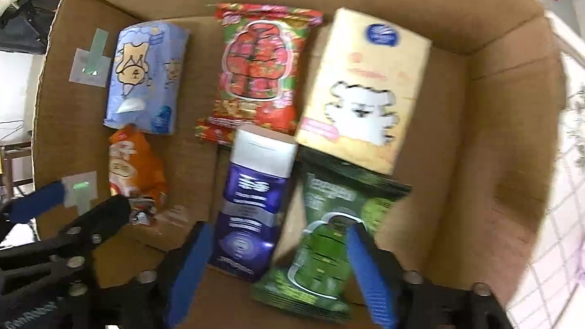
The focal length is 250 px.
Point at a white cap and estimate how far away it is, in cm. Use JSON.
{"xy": [265, 151], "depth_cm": 16.9}
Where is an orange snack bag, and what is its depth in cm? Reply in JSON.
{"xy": [135, 169], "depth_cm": 18.1}
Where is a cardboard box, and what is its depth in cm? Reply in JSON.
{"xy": [476, 158], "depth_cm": 14.3}
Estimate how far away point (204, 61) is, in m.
0.20
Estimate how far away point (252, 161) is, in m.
0.17
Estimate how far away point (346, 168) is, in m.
0.16
